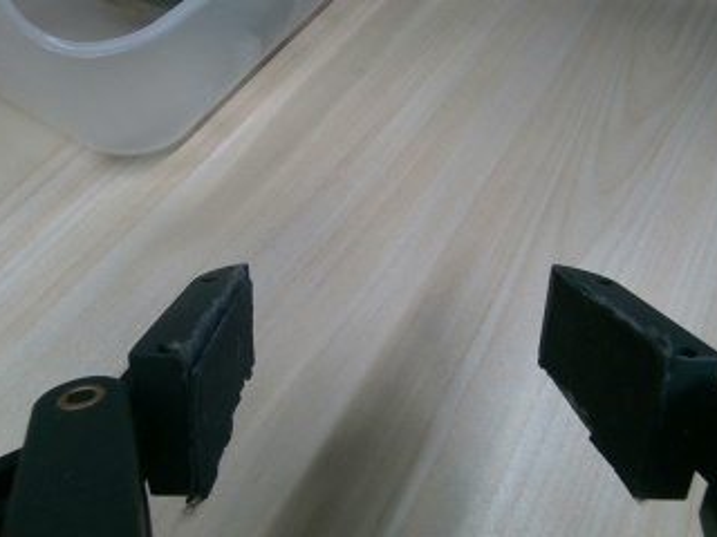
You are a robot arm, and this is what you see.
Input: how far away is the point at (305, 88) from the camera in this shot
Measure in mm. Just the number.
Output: 182
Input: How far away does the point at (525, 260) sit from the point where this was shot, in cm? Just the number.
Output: 16.2
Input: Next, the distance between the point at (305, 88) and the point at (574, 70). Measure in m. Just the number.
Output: 0.115
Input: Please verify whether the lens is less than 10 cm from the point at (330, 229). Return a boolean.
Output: false
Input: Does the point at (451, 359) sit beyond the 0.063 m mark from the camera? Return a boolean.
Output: true
